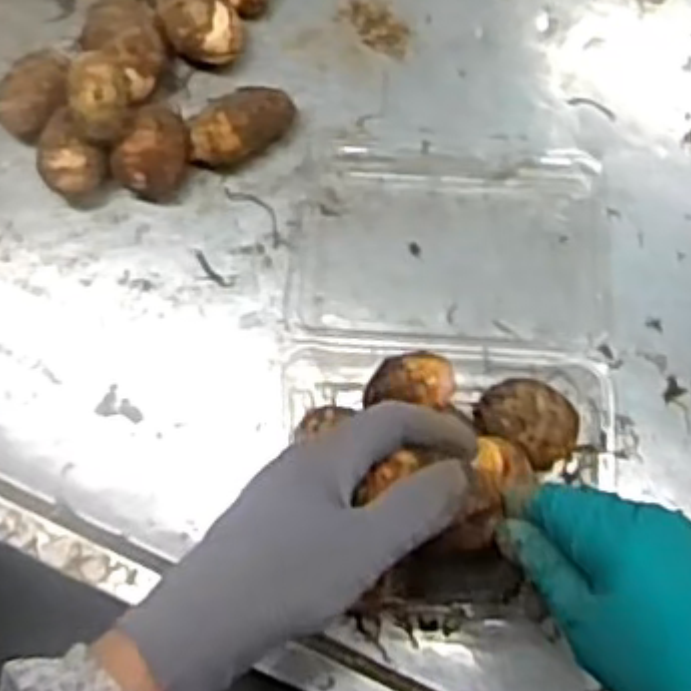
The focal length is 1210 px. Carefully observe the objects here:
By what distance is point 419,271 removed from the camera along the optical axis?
0.696m

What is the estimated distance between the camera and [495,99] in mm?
723

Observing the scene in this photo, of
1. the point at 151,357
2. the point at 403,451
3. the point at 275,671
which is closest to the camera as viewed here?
the point at 403,451

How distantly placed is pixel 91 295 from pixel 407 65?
0.235m

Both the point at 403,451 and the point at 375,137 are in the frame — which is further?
the point at 375,137

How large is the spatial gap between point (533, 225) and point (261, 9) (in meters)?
0.217

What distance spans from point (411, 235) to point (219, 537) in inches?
10.43

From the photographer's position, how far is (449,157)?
70.8 cm

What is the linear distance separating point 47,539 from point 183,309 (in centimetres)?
14.7

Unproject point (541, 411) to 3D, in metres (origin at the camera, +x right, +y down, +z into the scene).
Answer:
(0.100, 0.033, 0.618)

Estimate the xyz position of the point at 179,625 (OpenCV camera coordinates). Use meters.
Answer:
(-0.065, 0.108, 0.487)

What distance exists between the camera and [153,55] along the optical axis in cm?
70.6

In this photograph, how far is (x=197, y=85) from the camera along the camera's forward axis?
0.733m

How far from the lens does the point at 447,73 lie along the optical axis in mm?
729

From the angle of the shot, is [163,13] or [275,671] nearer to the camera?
[275,671]

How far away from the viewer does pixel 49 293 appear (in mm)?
706

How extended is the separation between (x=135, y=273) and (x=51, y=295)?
5.0cm

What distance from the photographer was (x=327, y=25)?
742 millimetres

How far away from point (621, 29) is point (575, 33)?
0.096 ft

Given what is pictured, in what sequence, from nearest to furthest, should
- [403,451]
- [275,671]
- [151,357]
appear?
[403,451] < [275,671] < [151,357]

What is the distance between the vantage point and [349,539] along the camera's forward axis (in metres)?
0.493

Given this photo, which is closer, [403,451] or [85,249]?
[403,451]

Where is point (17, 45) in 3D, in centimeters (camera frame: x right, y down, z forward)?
(-20.8, -19.0, 75.5)
